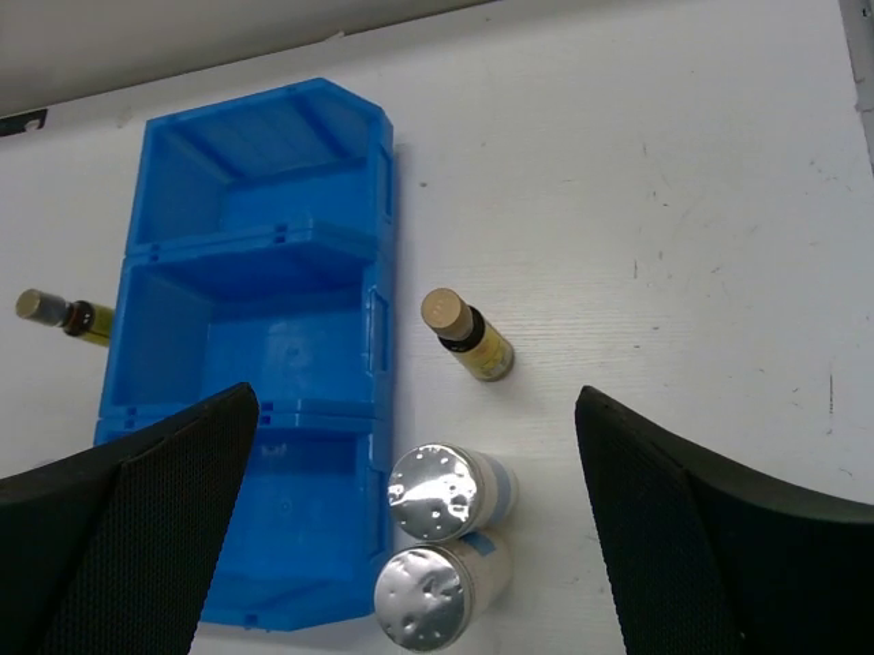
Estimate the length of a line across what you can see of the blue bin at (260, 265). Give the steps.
Actual size: about 25.3 cm
Edges: (109, 353), (392, 356)
Apparent size = sqrt((392 - 109)^2 + (356 - 353)^2) = 283 px
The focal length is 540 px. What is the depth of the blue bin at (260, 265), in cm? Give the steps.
Depth = focal length * actual size / apparent size = 540 * 25.3 / 283 = 48.3 cm
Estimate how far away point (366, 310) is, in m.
0.472
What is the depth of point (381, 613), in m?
0.308
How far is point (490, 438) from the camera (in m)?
0.464
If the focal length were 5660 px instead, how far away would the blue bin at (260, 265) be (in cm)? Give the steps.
Depth = focal length * actual size / apparent size = 5660 * 25.3 / 283 = 506.0 cm
